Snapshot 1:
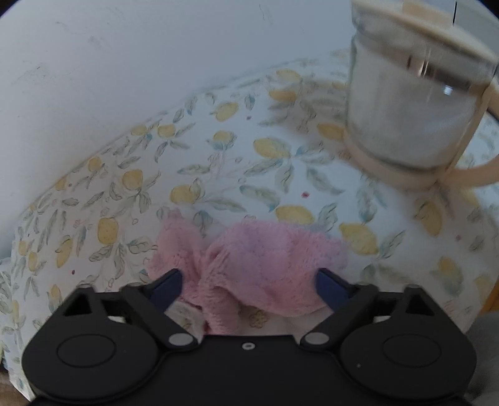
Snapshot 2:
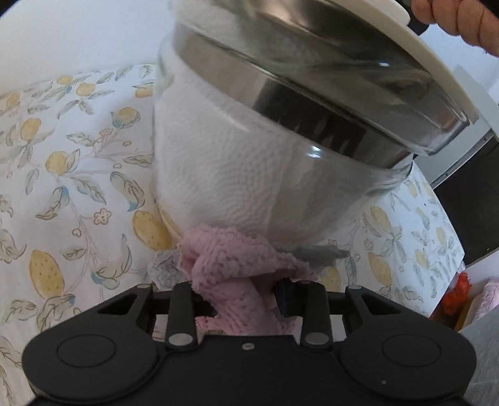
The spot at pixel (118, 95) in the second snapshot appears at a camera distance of 9.1 inches.
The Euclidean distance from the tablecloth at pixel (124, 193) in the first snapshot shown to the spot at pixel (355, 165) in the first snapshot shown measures 10.4 inches.
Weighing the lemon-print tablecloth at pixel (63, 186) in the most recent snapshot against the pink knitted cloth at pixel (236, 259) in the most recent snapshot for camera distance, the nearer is the pink knitted cloth.
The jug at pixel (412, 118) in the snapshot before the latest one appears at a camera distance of 6.8 inches.
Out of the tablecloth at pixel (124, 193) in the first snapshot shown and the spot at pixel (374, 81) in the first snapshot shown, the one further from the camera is the tablecloth at pixel (124, 193) in the first snapshot shown.
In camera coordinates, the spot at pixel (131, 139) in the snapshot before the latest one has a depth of 12.0 inches.
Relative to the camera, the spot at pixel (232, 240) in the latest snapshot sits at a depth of 4.0 inches.
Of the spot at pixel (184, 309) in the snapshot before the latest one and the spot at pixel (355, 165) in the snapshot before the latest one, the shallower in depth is the spot at pixel (184, 309) in the snapshot before the latest one.
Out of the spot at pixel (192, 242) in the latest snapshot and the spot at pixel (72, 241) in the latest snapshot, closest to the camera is the spot at pixel (192, 242) in the latest snapshot.
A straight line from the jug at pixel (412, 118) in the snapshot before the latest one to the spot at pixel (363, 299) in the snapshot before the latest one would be 7.6 inches long.
